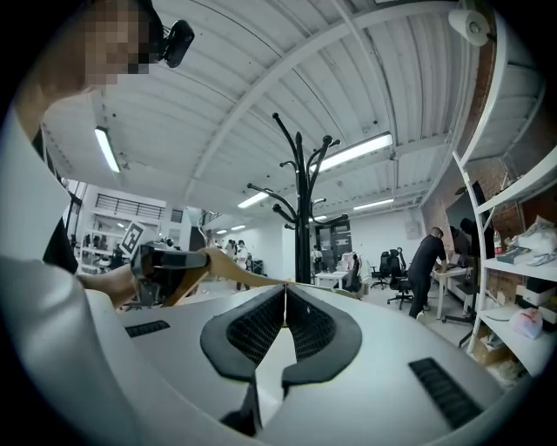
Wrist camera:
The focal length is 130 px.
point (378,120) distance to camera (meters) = 1.287
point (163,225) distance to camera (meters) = 2.831
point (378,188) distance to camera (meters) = 3.201
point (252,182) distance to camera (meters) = 3.004
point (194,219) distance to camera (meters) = 5.078
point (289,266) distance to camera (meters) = 4.567
